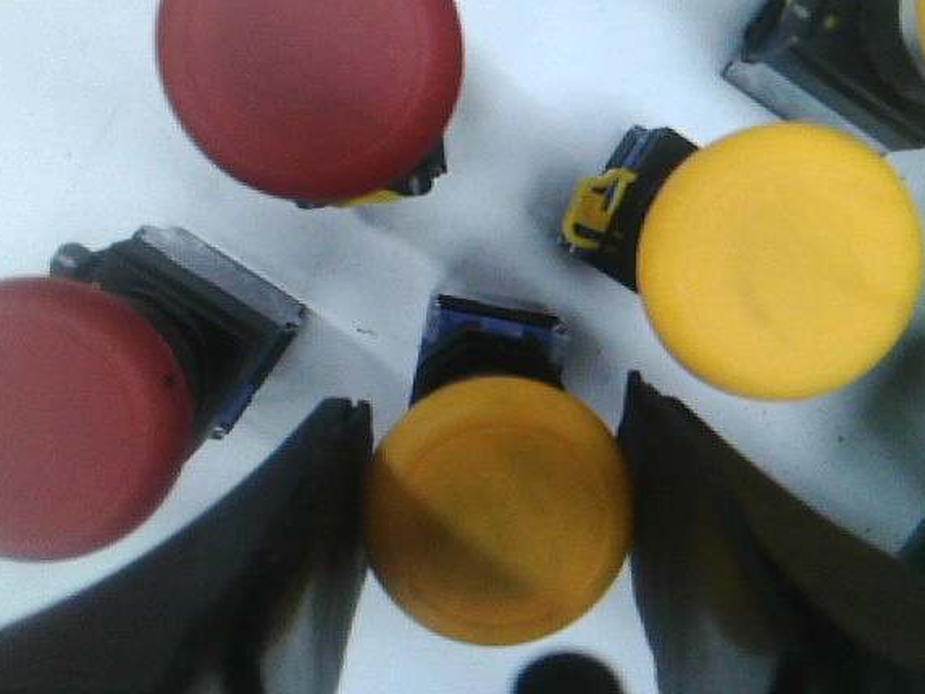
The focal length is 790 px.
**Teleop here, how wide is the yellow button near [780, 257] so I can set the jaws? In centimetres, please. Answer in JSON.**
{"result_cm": 3.8}

